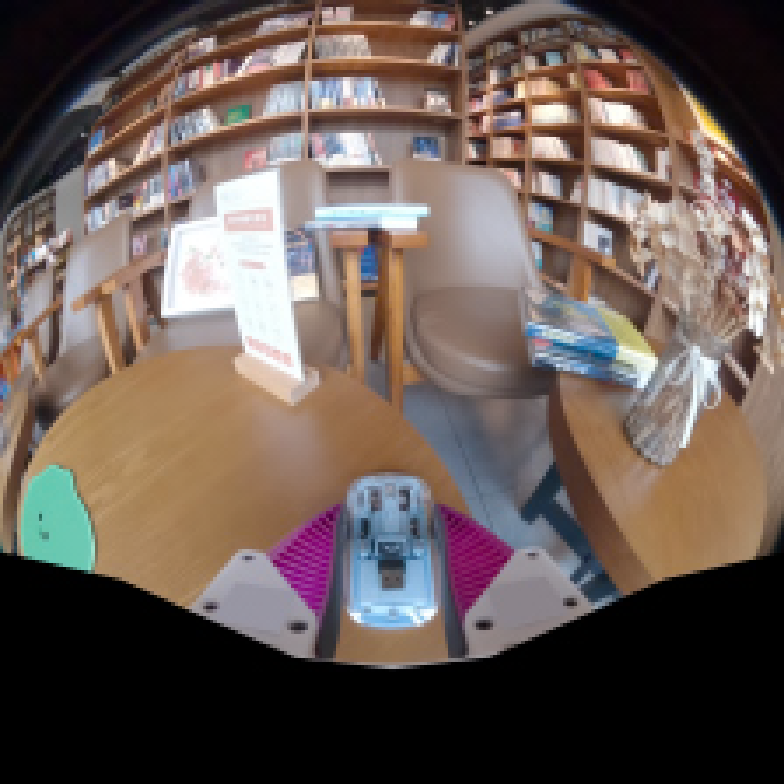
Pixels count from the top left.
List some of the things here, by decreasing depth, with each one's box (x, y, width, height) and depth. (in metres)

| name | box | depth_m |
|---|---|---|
| book stack | [312, 133, 70, 35] | 1.223 |
| brown leather chair | [392, 158, 161, 241] | 0.762 |
| framed picture | [161, 217, 73, 101] | 0.686 |
| book stack | [304, 203, 126, 28] | 0.513 |
| book stack | [522, 290, 136, 98] | 0.347 |
| white menu sign | [214, 168, 90, 214] | 0.206 |

